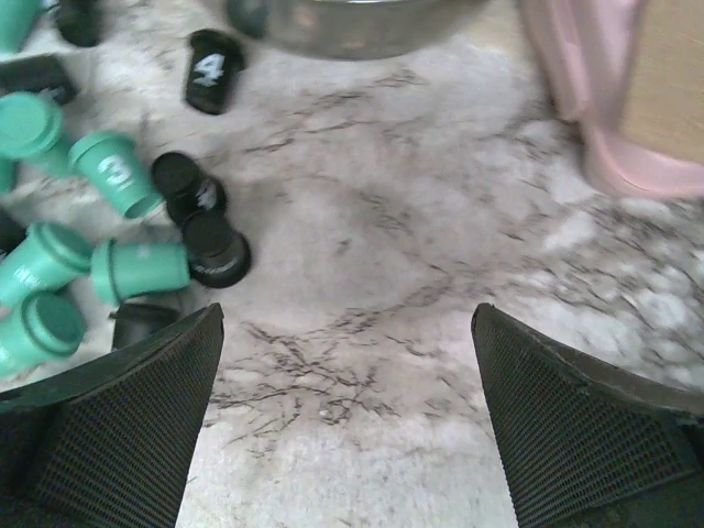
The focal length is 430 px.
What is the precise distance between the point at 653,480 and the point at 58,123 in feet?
0.910

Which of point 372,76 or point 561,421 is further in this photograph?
point 372,76

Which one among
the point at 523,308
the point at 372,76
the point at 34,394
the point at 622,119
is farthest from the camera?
the point at 372,76

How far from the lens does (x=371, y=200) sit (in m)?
0.266

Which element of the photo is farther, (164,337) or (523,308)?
(523,308)

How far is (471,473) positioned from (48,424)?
0.213 m

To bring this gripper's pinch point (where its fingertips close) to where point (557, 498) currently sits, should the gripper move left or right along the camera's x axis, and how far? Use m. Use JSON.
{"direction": "right", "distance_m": 0.048}

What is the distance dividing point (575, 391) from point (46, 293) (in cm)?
24.1

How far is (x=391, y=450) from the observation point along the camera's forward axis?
22.7 cm

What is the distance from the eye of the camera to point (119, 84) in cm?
27.6

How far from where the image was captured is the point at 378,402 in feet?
0.765

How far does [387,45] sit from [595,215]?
169 millimetres

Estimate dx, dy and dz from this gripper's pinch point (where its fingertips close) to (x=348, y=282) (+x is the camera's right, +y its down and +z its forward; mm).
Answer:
(2, -9, 101)

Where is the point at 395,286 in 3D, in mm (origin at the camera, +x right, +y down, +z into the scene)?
(24, 12, 252)

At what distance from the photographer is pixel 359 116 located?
281mm

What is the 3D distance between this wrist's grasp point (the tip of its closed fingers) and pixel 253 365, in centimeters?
10.4

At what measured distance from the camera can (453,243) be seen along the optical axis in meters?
0.262

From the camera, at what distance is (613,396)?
0.243 feet

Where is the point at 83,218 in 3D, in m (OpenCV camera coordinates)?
(-0.158, -0.028, 0.250)

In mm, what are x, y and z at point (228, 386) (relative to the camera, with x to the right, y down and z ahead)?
(-67, 64, 230)

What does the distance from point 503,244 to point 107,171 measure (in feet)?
0.750

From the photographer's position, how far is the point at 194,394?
0.399 ft

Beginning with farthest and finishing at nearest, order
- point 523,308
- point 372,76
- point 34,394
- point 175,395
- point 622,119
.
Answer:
1. point 372,76
2. point 523,308
3. point 622,119
4. point 175,395
5. point 34,394

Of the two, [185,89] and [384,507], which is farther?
[185,89]

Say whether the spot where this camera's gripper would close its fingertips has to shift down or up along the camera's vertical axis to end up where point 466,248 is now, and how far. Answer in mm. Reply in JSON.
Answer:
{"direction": "up", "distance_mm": 29}

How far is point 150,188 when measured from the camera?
236 mm

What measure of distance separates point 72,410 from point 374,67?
0.280m
